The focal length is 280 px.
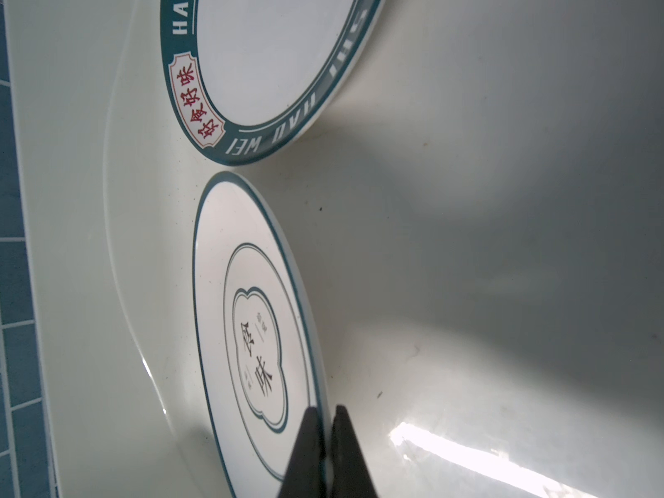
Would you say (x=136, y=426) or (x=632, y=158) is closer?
(x=632, y=158)

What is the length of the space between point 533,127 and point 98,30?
0.26m

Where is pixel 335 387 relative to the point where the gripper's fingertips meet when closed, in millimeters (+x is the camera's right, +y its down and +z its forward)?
(6, 12, 48)

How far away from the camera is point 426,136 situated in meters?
0.11

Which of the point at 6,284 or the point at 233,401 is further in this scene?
the point at 6,284

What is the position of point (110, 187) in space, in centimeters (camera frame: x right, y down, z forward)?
(-16.1, -4.1, 19.9)

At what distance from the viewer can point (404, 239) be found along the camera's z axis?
114mm

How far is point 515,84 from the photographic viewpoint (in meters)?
0.09

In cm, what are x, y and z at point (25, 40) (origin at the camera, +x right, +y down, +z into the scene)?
(-18.3, -11.6, 16.6)

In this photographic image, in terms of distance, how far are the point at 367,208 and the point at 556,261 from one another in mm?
66

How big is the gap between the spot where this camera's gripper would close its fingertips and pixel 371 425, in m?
0.05

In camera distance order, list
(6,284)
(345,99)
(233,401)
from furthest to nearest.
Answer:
(6,284) → (233,401) → (345,99)

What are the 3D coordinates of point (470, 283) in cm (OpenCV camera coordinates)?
(5.0, 1.2, 10.2)

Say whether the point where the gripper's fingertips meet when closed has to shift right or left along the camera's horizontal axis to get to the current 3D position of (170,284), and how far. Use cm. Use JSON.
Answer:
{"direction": "left", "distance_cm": 12.3}

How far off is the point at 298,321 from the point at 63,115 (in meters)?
0.21

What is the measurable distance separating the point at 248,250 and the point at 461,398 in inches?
4.38

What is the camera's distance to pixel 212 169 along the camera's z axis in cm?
19.5

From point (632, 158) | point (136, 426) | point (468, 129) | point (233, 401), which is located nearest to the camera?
point (632, 158)

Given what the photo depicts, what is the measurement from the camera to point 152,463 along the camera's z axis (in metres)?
0.20

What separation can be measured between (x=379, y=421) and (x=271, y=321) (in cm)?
6.7

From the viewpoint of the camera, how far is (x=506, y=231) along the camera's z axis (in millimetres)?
96

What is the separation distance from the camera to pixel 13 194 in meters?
0.42

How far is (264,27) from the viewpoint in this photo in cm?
15.1

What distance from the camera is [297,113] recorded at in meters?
0.13

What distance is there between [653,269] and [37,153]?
295 millimetres

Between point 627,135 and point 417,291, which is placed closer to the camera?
point 627,135

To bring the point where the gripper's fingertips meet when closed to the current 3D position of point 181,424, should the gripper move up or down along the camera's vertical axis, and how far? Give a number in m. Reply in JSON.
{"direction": "down", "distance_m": 0.079}
